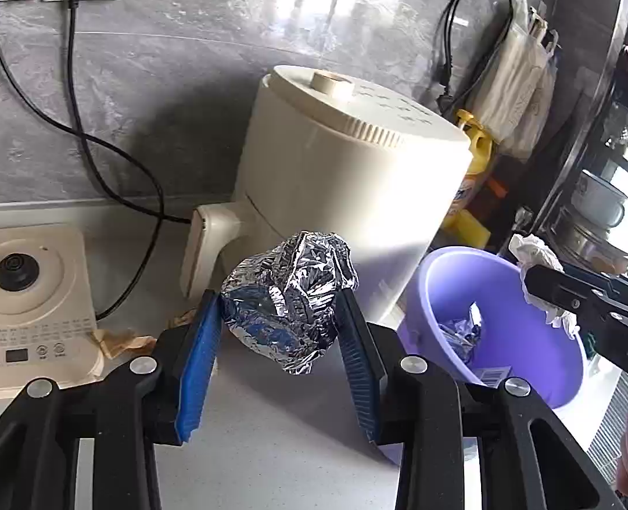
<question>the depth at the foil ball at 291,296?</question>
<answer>About 4.8 inches from the camera.</answer>
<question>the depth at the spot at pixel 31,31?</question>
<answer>About 8.5 inches from the camera.</answer>
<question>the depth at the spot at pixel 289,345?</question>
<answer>About 4.9 inches from the camera.</answer>
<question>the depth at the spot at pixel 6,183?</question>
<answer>About 11.9 inches from the camera.</answer>
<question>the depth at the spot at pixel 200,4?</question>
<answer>About 11.6 inches from the camera.</answer>
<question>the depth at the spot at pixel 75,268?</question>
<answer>About 12.9 inches from the camera.</answer>
